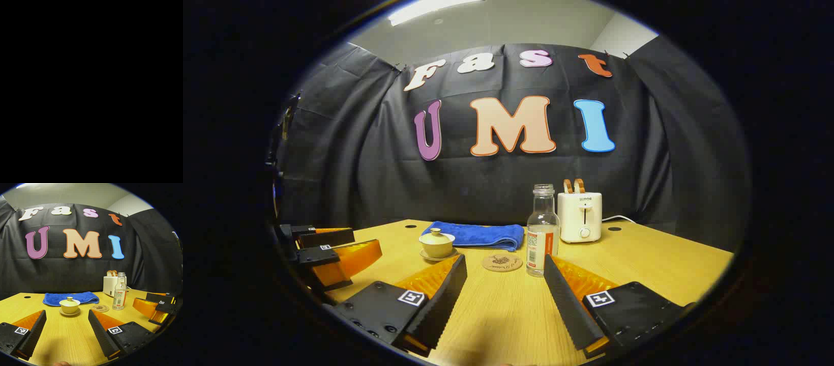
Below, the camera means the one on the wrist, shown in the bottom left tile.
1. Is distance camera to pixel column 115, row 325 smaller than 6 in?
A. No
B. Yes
B
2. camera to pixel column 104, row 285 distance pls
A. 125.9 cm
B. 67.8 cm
B
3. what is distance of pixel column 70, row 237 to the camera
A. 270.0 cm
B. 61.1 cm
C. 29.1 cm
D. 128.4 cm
B
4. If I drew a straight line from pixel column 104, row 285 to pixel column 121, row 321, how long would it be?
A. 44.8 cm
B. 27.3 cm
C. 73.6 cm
A
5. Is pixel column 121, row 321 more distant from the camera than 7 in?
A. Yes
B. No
A
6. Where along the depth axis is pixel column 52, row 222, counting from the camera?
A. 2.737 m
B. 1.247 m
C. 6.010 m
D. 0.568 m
D
